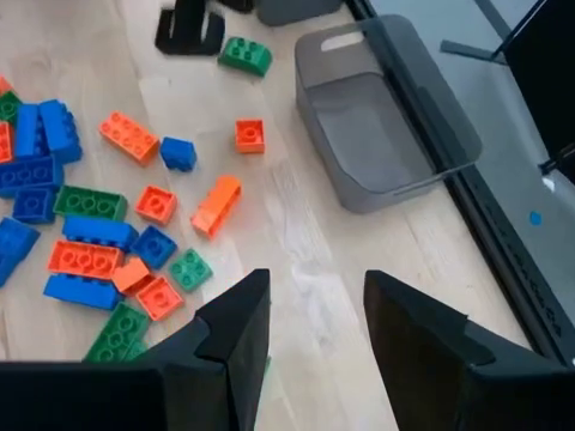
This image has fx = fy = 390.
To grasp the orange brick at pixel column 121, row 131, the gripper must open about 3 cm.
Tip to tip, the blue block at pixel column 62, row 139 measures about 7 cm.
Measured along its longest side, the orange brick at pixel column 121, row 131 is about 7 cm.
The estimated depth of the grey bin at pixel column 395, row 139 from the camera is 47 cm.
